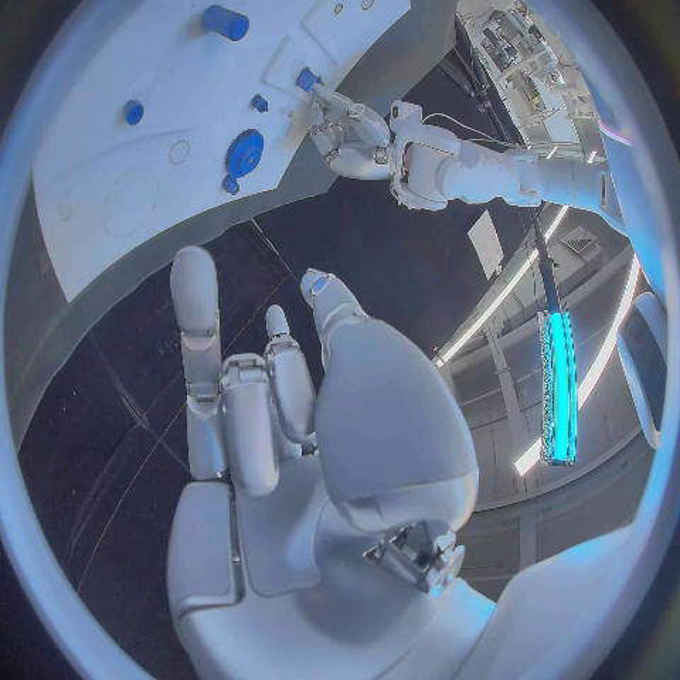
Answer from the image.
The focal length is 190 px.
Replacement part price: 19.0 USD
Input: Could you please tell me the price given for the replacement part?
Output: 19.0 USD
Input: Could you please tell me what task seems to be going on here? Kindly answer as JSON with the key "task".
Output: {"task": "handling small blue parts on a white table with a robot hand"}
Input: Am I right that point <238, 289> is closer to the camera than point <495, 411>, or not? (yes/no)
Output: Yes.
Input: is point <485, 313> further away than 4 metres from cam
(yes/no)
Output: No.
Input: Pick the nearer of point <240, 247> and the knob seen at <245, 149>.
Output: The knob seen at <245, 149> is nearer.
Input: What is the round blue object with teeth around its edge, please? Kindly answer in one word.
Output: Gear
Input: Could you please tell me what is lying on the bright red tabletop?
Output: The tabletop is actually white rather than red, and several blue parts are lying on it.
